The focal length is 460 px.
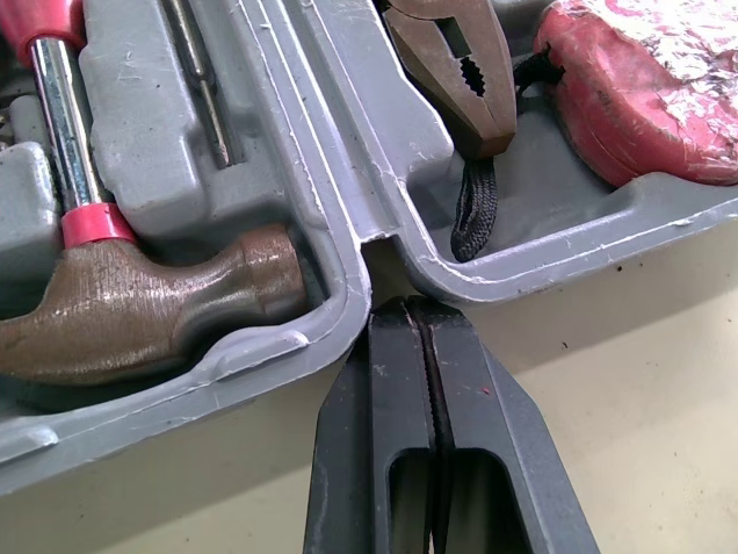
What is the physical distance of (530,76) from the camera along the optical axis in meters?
0.109

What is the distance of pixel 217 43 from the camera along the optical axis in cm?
10.3

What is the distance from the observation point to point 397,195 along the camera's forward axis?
89 millimetres

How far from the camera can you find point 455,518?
0.062m

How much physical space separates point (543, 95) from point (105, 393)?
117 mm

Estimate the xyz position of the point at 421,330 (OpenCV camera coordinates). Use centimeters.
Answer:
(0.9, 0.9, 8.0)

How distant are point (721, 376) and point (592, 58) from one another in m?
0.078

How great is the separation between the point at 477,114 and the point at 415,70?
0.70 inches

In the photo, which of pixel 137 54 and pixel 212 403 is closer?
pixel 212 403

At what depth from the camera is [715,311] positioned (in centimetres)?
10.5

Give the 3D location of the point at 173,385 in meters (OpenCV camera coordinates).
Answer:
(-0.033, 0.018, 0.076)

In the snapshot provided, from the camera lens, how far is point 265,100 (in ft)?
0.318

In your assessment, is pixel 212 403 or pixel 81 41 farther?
pixel 81 41

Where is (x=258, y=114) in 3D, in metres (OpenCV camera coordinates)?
(-0.024, -0.035, 0.098)

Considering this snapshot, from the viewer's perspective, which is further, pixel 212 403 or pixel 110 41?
pixel 110 41

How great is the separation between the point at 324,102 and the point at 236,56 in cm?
2.5

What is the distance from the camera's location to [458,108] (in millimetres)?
100

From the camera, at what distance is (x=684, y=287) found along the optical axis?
10.5cm

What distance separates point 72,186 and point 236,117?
3.6cm

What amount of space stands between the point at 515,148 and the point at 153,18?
0.292 feet

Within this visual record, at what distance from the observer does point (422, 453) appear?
5.7cm
